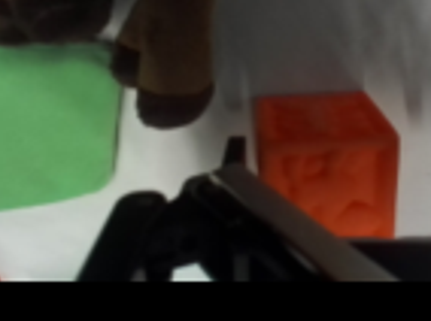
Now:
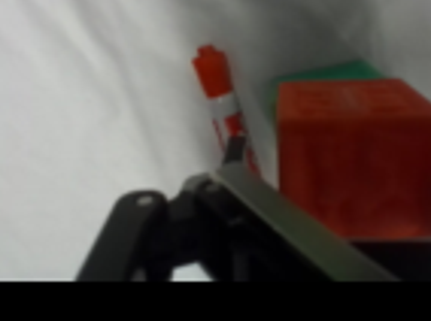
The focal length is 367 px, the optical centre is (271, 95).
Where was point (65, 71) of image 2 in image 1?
out of view
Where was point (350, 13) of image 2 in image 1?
hidden
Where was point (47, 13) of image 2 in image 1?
out of view
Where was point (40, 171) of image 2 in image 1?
out of view
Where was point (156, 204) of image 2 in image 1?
on the gripper
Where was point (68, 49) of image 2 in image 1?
out of view
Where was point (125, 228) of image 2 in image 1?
on the gripper
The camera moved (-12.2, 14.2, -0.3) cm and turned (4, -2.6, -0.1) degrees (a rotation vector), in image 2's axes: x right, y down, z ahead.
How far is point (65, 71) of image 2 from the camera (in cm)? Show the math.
Match in image 1: out of view, so can't triangulate
Depth by eye ≈ 21.9 cm
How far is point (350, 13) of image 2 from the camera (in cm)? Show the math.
Match in image 1: hidden, so can't triangulate
Depth by eye ≈ 20.6 cm
